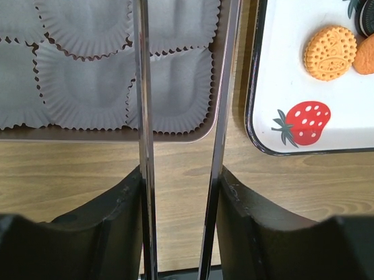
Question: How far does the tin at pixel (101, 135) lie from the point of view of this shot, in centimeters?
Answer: Around 19.8 centimeters

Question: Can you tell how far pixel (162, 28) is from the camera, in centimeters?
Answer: Around 20.9 centimeters

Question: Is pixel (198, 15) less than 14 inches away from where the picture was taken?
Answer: Yes

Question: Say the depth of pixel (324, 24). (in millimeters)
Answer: Around 234 millimeters

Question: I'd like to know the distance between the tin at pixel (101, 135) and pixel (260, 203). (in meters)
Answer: Around 0.143 meters

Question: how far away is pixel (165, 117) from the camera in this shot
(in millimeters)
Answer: Around 234 millimeters

